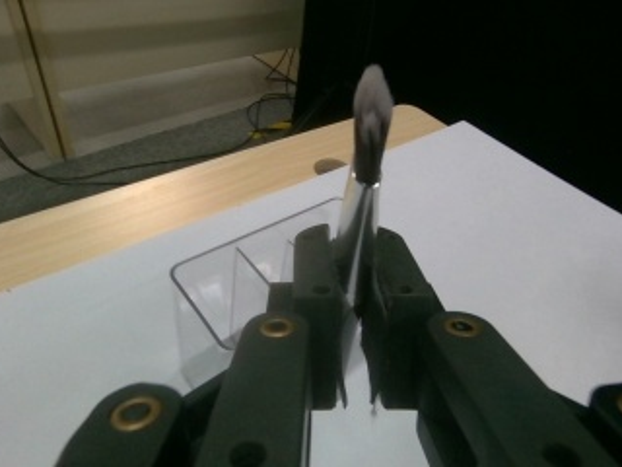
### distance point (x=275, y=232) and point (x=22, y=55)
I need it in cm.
126.8 centimetres

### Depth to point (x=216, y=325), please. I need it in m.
0.205 metres

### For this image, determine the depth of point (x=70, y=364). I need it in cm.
27.3 centimetres

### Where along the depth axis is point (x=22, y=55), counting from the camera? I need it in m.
1.140 metres

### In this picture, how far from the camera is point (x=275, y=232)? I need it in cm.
26.1 centimetres

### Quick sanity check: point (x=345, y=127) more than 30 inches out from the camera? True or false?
false

